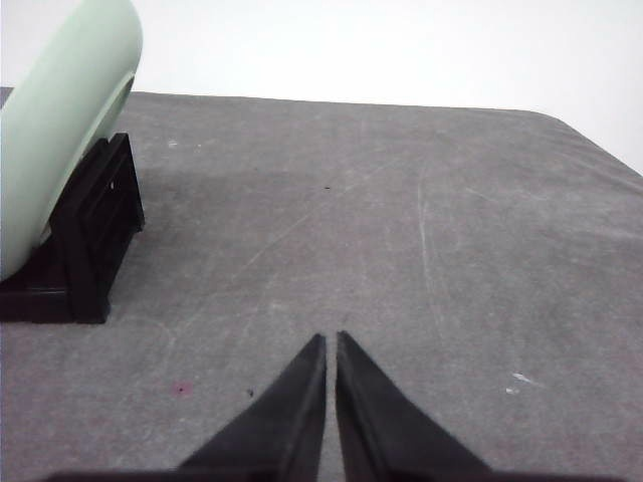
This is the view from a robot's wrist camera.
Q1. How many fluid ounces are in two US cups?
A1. Two US cups hold 16 US fluid ounces.

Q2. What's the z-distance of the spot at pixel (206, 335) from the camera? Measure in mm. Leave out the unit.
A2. 278

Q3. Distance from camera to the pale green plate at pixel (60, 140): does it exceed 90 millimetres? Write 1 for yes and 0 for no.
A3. 1

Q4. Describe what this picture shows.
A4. A pale green plate rests in a black rack at the left side of a worn, dark grey surface, with a white background behind it and dark gripper fingers at the bottom edge.

